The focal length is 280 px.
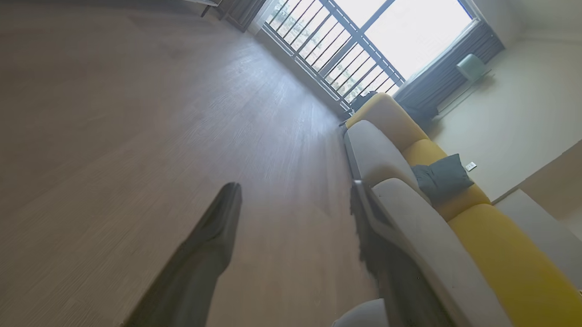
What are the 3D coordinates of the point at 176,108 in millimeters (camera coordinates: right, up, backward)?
(-460, 222, -1146)

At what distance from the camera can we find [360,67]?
3.368 metres

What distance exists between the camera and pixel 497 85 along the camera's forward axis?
8.827 ft

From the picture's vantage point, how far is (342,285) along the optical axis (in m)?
1.115

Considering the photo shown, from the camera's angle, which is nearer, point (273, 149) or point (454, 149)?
point (273, 149)

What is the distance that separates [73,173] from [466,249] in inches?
72.20

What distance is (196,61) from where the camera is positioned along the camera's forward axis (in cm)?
159.3

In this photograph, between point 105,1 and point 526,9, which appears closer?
point 105,1

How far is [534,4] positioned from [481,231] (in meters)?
2.481

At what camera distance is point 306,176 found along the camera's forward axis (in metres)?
1.588

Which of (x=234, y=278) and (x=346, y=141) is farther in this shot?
(x=346, y=141)

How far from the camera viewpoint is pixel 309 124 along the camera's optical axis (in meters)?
2.279

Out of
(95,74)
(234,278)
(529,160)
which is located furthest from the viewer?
(529,160)

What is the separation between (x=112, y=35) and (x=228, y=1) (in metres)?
1.778

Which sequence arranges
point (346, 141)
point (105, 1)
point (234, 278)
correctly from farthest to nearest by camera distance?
point (346, 141)
point (105, 1)
point (234, 278)

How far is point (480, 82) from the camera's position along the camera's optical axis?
2.955m

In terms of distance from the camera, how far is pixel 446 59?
122.73 inches

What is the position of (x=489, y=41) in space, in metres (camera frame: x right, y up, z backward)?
(2.273, 1.395, -3.012)

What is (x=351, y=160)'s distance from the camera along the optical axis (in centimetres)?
219.6

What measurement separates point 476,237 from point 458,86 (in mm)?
2306

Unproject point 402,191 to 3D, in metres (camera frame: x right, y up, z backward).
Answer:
(0.624, -0.157, -1.550)

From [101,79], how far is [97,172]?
412 millimetres

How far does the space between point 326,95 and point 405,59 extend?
105.1 centimetres
